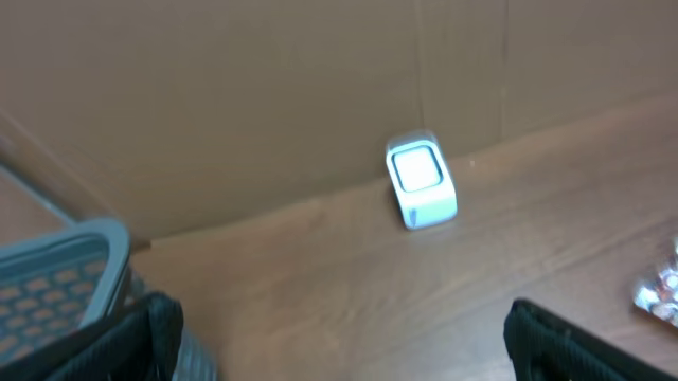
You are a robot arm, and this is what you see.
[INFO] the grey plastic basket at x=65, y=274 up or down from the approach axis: down
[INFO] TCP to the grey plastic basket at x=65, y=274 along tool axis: 22.1 cm
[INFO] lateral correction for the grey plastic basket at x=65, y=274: 29.9 cm to the left
